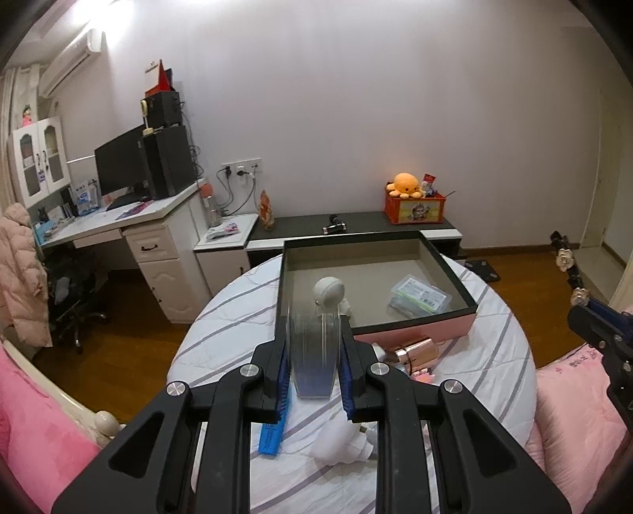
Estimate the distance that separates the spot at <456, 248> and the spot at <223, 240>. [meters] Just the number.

1.288

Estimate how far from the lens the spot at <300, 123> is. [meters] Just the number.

1.205

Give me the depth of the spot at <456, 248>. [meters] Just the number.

1.194

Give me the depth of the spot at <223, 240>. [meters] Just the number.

1.243

